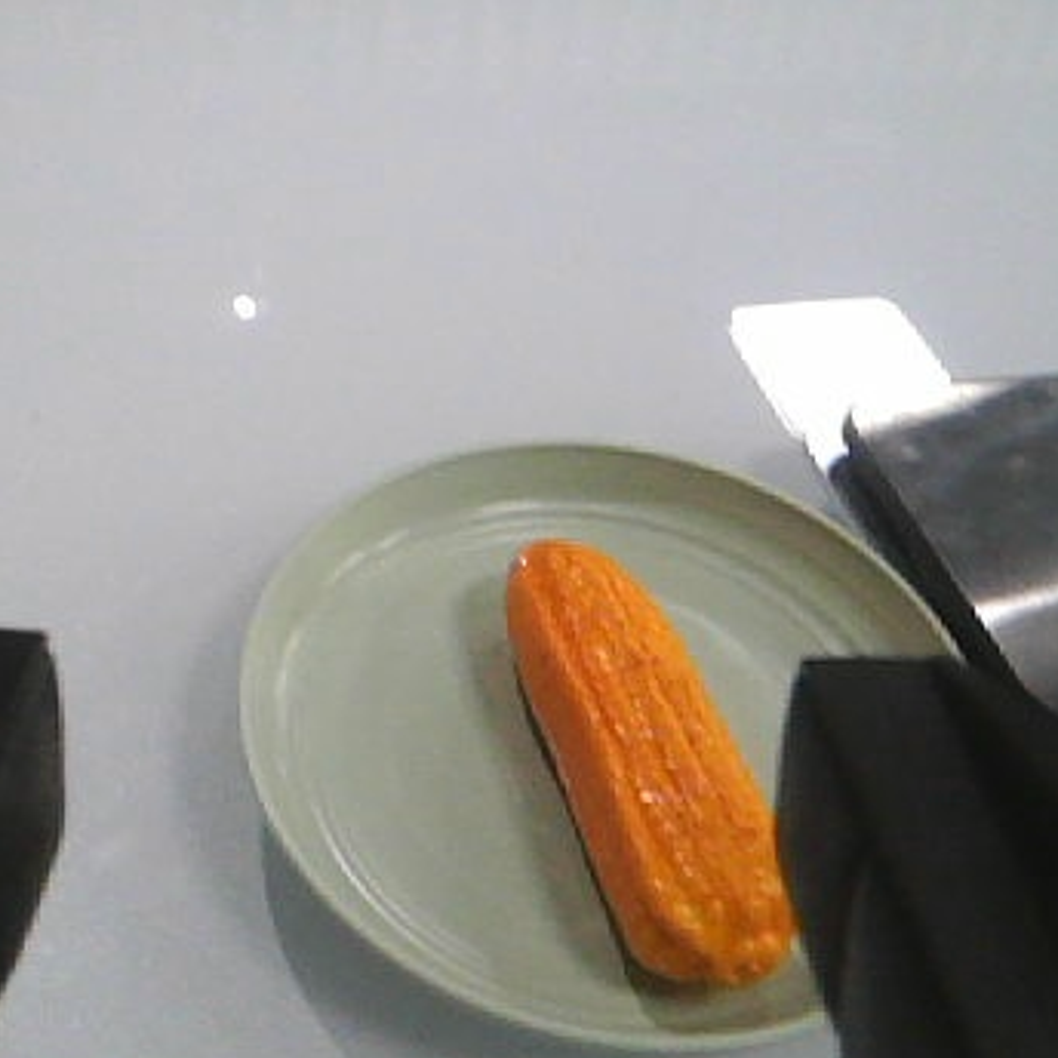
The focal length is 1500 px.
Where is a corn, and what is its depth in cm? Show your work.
Position in the image: (647, 758)
Endpoints: (564, 543), (738, 987)
Apparent size = √((738 − 564)² + (987 − 543)²) = 477 px
Actual size ≈ 12.6 cm
Depth = focal length × actual size ÷ apparent size = 1500 × 12.6 ÷ 477 = 39.6 cm
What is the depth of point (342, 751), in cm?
39.7
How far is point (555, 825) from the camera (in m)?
0.388
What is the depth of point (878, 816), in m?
0.091
